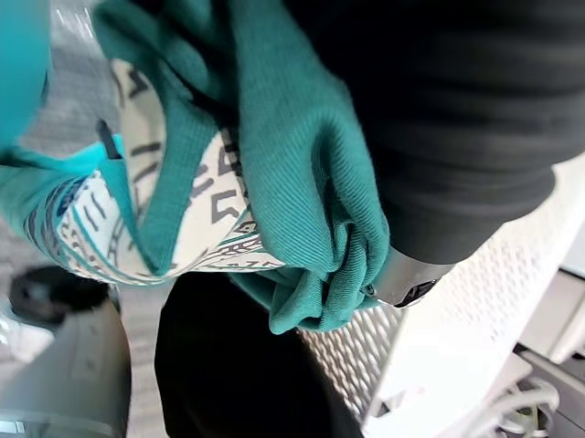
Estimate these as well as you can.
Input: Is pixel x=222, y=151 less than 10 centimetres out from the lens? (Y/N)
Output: Y
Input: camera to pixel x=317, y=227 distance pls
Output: Pixel x=317, y=227 sits about 6.5 centimetres away.
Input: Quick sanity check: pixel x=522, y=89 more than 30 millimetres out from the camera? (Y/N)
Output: Y
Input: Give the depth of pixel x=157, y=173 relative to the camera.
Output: Approximately 6.2 centimetres.
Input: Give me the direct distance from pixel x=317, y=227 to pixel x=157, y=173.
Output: approx 3.8 centimetres
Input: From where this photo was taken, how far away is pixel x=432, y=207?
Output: 7.1 centimetres, roughly.
